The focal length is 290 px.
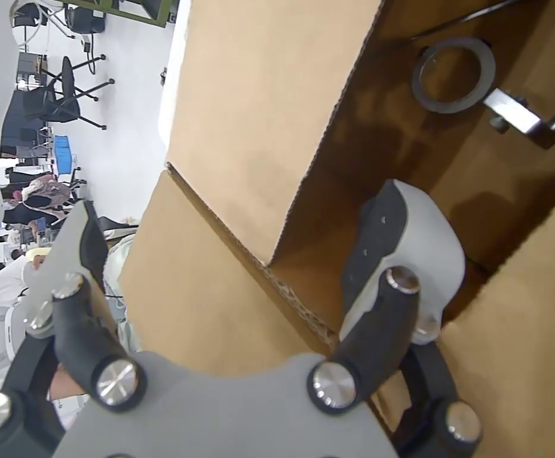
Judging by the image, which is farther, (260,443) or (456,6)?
(456,6)

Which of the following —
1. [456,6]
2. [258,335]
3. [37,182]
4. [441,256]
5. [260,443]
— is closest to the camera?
[260,443]

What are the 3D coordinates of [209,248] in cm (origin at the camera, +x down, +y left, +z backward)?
(1.1, 4.1, -17.0)

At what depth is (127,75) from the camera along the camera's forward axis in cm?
207.5

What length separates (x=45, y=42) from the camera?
9.793 ft

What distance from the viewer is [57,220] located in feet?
10.296

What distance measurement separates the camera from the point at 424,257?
85 mm

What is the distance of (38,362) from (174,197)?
0.455 feet

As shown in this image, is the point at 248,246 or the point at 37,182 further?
the point at 37,182

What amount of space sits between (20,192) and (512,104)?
4.205 metres

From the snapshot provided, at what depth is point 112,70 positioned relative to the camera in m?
2.283

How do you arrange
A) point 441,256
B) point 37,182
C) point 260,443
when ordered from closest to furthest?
point 260,443 < point 441,256 < point 37,182

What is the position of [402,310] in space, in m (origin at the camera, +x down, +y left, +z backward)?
(0.019, -0.030, -0.075)

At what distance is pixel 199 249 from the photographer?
0.175 meters

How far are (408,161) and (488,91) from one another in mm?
68

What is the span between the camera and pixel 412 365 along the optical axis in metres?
0.086

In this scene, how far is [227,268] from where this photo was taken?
160 mm

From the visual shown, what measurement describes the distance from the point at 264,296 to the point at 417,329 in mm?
75

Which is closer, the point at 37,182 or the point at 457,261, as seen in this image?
the point at 457,261

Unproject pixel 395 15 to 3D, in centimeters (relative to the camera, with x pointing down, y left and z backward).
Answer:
(-15.9, -9.0, -19.8)

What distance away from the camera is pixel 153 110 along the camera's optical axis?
185.6 centimetres

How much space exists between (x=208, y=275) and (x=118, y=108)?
9.152ft

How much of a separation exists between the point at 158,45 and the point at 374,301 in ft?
7.233
